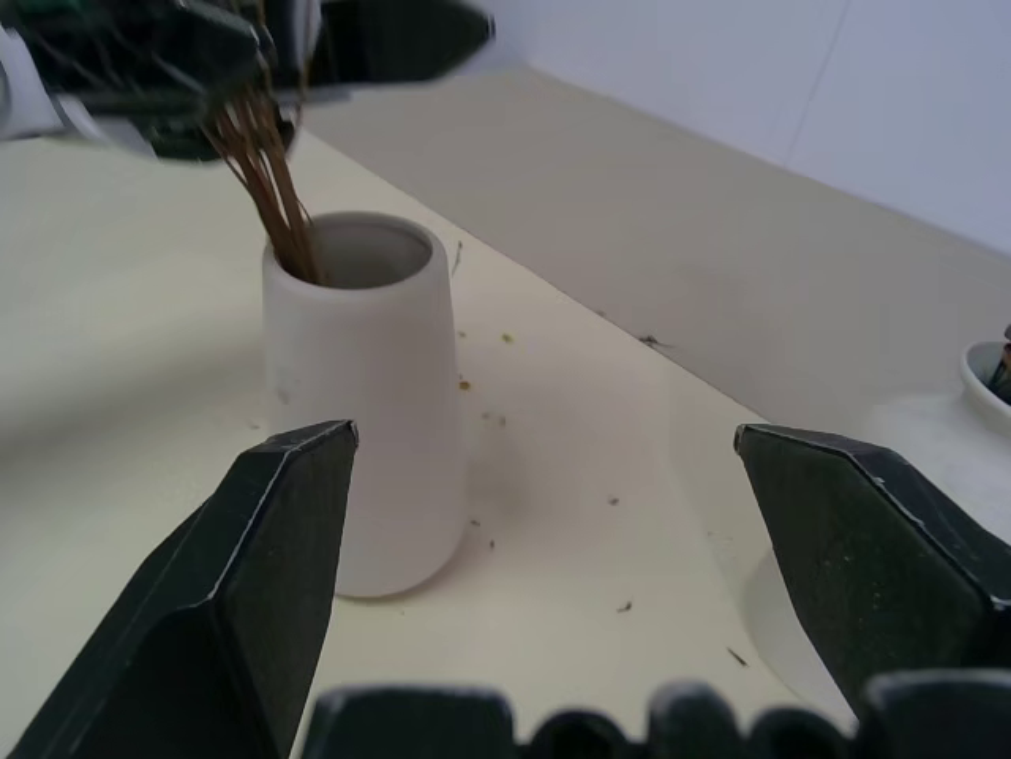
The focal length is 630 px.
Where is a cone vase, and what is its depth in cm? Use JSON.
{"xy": [368, 410], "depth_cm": 20.0}
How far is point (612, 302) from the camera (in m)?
0.46
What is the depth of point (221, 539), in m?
0.06
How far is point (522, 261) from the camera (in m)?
0.49
